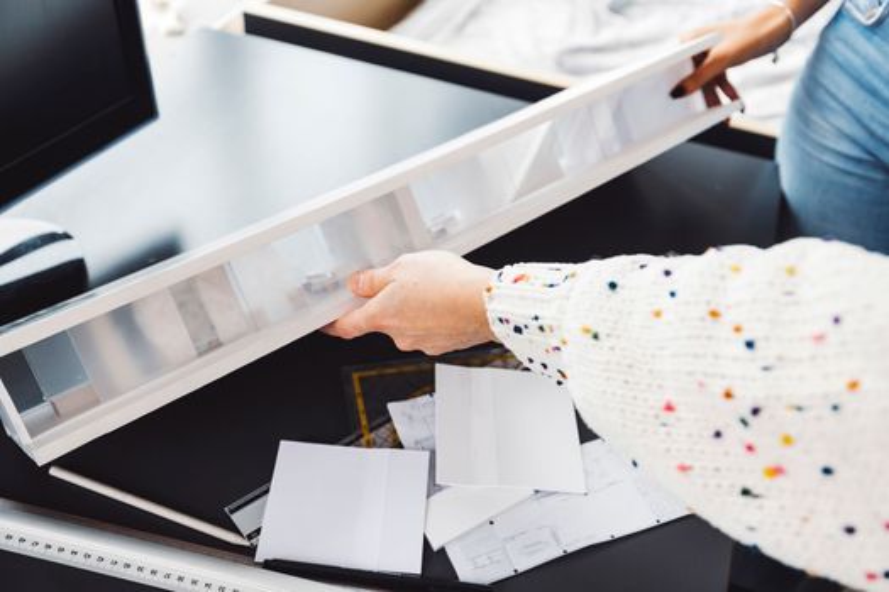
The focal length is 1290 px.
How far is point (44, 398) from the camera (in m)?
1.071
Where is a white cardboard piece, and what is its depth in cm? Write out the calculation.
Location: (347, 508)
Edges: (266, 506), (424, 509)
Size in pixels = sqrt((424 - 266)^2 + (509 - 506)^2) = 158 px
Physical size ≈ 13.6 cm
Depth = focal length * physical size / size in pixels = 1290 * 13.6 / 158 = 111.0 cm
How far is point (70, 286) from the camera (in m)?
1.202
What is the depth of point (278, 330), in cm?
115.7
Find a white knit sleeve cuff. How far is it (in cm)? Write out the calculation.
Location: (532, 313)
Edges: (524, 264), (542, 374)
Size in pixels = sqrt((542 - 524)^2 + (374 - 264)^2) = 111 px
Physical size ≈ 8.8 cm
Depth = focal length * physical size / size in pixels = 1290 * 8.8 / 111 = 102.3 cm
